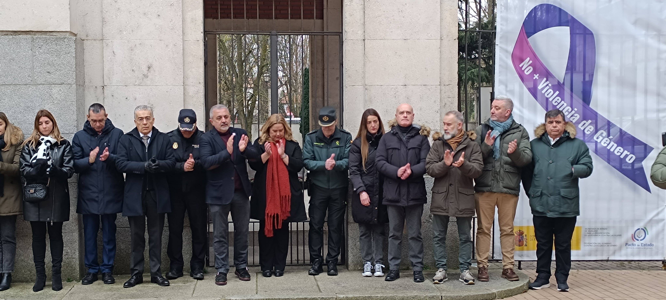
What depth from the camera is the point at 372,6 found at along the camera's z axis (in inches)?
285

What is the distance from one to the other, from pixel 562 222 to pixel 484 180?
2.92 feet

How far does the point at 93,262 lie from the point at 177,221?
3.19 feet

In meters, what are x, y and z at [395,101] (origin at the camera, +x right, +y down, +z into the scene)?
(0.74, -0.57, 7.27)

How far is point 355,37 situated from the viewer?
7.26m

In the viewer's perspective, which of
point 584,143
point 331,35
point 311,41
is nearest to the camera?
point 584,143

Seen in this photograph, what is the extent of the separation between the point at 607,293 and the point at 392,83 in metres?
3.21

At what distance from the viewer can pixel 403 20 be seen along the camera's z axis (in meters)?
7.25

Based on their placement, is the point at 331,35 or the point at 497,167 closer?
the point at 497,167

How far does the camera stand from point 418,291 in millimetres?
6160

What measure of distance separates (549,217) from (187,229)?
394 cm

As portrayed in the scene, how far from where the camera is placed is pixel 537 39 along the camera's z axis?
7.19 metres

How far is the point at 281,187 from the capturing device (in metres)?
6.61

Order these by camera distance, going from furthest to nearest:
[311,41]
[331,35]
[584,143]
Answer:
1. [311,41]
2. [331,35]
3. [584,143]

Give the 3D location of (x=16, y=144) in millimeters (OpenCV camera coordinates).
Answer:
(-3164, -60, 6195)

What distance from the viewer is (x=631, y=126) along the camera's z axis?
7238 mm

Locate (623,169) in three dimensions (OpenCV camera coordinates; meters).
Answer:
(3.40, 0.23, 7.24)

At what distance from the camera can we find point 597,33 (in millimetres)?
7199

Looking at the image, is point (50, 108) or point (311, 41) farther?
point (311, 41)

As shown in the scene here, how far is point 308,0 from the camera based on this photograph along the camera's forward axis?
11977mm

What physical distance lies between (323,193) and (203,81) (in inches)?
76.3

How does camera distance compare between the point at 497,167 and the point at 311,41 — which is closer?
the point at 497,167

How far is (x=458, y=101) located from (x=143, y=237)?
401 cm
